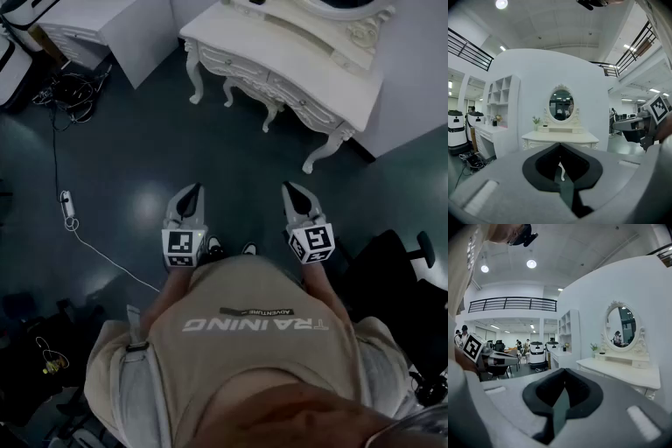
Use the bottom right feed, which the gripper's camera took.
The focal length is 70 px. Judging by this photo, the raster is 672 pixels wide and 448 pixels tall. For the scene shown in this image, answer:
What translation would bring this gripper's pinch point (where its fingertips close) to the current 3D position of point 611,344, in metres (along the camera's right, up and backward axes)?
(0.764, -0.068, -0.704)

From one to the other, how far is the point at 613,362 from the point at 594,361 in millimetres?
269

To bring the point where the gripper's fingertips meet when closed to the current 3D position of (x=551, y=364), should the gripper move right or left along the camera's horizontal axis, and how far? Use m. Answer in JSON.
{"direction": "left", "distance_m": 0.336}

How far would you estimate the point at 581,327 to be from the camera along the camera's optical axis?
1.610 m

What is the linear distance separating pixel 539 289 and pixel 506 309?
2501mm

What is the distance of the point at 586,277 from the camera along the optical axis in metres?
1.299

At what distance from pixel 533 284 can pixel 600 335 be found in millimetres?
5256

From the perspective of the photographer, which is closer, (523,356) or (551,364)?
(551,364)

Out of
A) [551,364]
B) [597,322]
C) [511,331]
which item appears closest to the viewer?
[597,322]

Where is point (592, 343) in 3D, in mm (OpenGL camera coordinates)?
(553, -131, -1041)

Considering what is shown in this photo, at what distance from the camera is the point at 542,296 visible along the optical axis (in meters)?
3.958

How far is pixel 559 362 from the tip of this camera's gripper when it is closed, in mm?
1440

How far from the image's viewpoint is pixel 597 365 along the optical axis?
69.2 centimetres

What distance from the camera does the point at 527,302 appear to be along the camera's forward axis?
3.498 m

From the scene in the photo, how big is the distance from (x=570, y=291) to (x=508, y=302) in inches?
142.87

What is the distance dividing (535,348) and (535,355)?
242 mm

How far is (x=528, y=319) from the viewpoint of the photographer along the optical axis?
3.891 metres

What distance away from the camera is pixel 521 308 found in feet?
11.009

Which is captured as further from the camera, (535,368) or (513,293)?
(513,293)

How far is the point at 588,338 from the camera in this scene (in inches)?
54.08

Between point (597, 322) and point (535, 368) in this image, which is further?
point (535, 368)

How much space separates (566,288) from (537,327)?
3.670 meters

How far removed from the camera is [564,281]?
3.851 metres

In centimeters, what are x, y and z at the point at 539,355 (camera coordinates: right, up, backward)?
(-81.0, -78.5, -257.9)

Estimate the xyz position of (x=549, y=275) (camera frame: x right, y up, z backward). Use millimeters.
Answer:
(-737, 3952, -3418)

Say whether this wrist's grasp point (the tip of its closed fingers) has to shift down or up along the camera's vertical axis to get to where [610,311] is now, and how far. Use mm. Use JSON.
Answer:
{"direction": "up", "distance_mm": 434}

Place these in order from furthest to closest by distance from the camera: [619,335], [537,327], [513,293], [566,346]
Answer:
[537,327] → [513,293] → [566,346] → [619,335]
